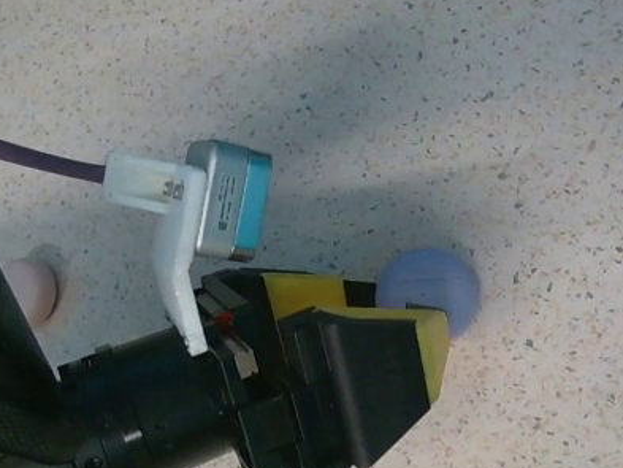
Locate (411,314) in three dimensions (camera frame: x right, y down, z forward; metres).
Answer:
(0.039, 0.031, 0.237)

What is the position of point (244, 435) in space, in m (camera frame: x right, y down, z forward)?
(-0.023, 0.070, 0.211)

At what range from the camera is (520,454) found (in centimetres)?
27.7

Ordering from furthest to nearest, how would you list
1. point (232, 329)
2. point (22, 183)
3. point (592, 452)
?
point (22, 183)
point (592, 452)
point (232, 329)

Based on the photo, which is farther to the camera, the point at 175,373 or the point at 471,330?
the point at 471,330

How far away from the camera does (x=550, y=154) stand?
0.302m

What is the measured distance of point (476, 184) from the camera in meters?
0.316

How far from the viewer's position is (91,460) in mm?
202

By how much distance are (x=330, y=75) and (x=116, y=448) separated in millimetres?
245

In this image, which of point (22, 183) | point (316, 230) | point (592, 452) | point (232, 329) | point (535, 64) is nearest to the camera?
point (232, 329)

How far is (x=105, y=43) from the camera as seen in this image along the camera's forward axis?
18.25 inches

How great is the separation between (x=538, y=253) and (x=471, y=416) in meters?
0.085

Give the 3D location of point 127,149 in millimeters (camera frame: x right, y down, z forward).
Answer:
(-124, -56, 430)

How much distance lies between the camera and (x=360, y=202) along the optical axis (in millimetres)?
343

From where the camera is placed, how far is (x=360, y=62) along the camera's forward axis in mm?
363

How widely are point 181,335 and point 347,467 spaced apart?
7.8 centimetres

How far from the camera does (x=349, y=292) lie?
307mm

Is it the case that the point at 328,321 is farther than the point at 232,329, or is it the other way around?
the point at 232,329

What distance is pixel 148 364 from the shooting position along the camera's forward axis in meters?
0.220

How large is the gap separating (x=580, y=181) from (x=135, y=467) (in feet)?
0.761

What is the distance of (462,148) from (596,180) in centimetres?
6.8

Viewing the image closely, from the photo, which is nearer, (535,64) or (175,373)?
(175,373)

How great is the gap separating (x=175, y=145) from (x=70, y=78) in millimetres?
122
